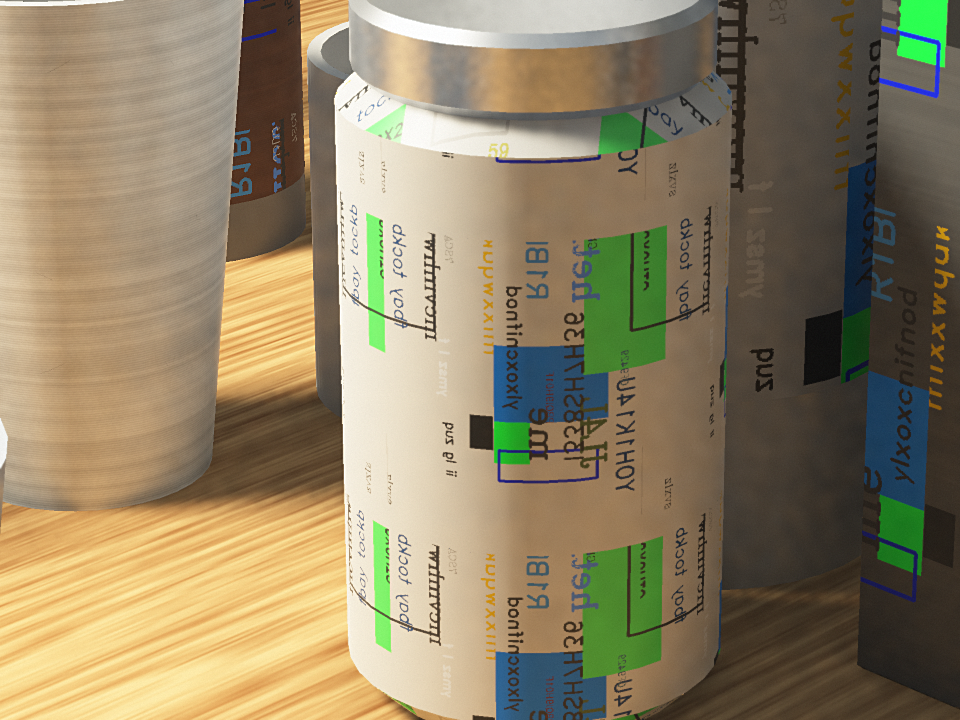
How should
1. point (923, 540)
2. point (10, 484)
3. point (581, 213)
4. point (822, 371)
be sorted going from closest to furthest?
point (581, 213), point (923, 540), point (822, 371), point (10, 484)

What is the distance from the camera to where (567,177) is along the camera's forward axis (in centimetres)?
55.5

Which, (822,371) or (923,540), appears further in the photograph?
(822,371)

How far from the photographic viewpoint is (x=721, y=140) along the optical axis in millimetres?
575

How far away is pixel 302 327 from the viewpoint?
79.3 centimetres

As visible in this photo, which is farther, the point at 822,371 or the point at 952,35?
the point at 822,371

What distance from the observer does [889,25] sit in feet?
1.899

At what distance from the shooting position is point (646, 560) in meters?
0.588

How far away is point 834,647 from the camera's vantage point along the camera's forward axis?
2.083 feet

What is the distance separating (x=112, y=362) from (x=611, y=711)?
0.476ft

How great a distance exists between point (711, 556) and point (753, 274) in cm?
6.1

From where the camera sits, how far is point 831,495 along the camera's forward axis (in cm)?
66.0

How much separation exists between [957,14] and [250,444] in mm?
222

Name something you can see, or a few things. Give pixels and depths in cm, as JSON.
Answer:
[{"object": "jar", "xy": [533, 352], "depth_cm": 56.7}]

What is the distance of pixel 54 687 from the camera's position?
62.2 cm

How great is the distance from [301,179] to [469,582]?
0.928ft

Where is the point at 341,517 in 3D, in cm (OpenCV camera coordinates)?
(-2.9, 3.3, 69.2)

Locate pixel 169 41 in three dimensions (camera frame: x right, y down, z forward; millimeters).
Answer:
(-61, -63, 657)
